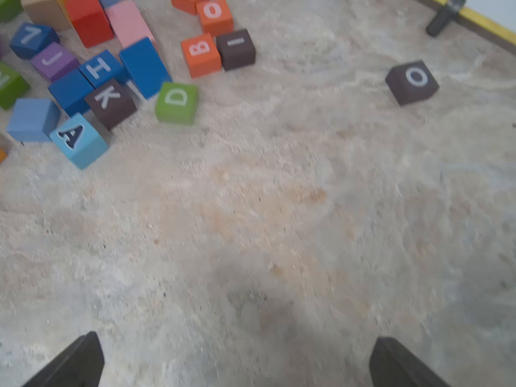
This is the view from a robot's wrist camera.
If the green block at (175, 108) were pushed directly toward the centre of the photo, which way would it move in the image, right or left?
right
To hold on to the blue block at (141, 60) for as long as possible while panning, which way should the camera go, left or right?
left
